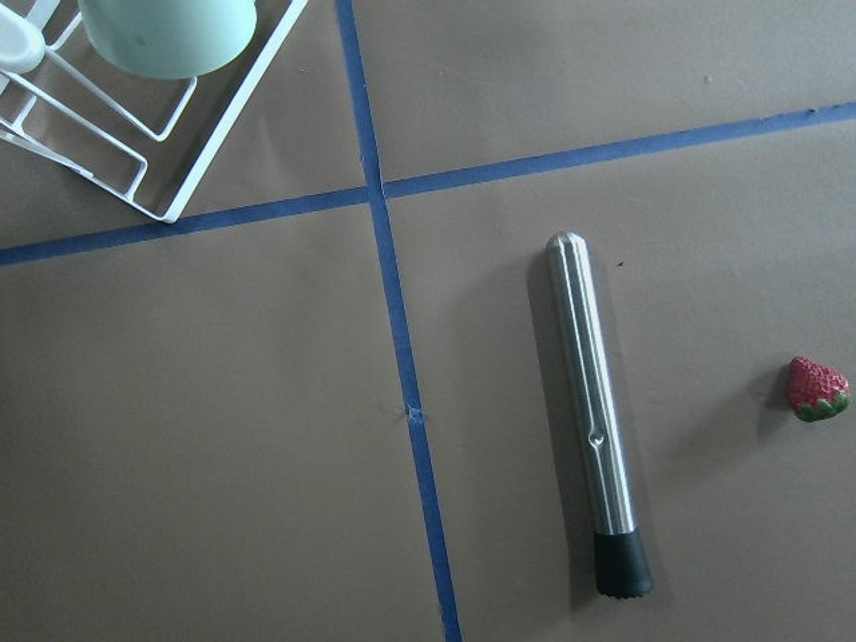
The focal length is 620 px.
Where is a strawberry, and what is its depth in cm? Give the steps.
Location: (819, 391)
Edge pixels: (819, 364), (819, 419)
Span in the image = 419 - 364 = 55 px
Physical span ≈ 3.1 cm
Depth = focal length × physical span / span in the image = 620 × 3.1 / 55 = 34.9 cm
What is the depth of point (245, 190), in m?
0.369
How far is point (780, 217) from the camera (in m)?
0.370
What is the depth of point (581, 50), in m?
0.369
